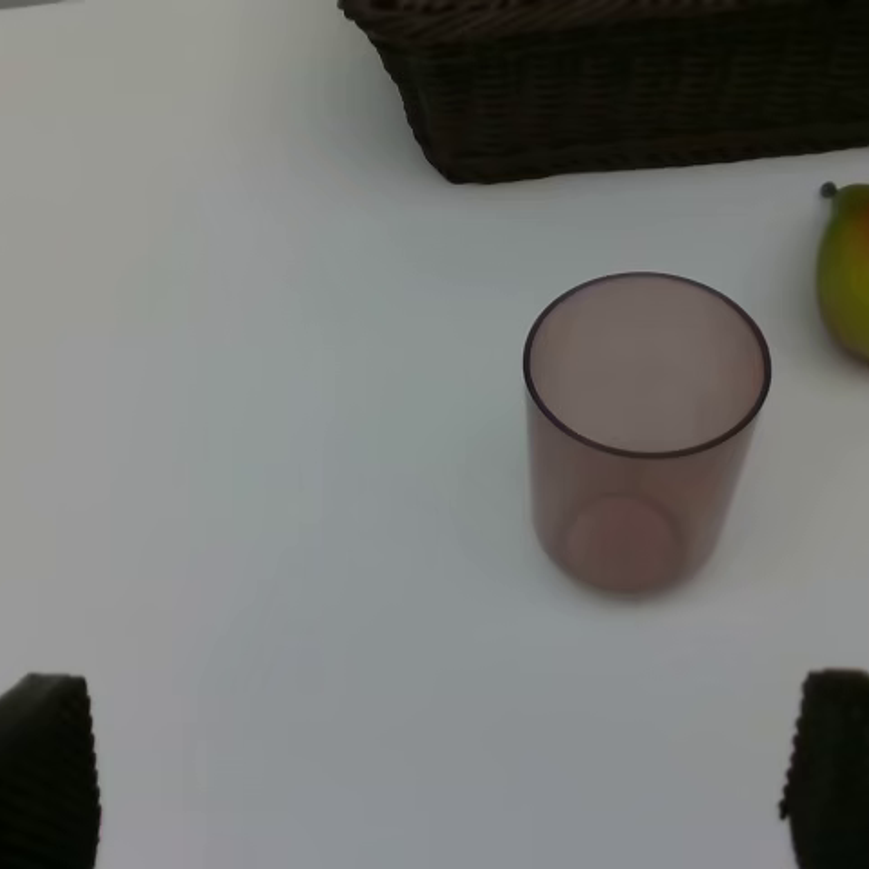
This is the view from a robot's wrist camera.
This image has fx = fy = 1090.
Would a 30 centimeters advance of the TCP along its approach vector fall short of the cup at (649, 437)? no
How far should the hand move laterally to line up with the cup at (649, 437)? 7.1 centimeters to the right
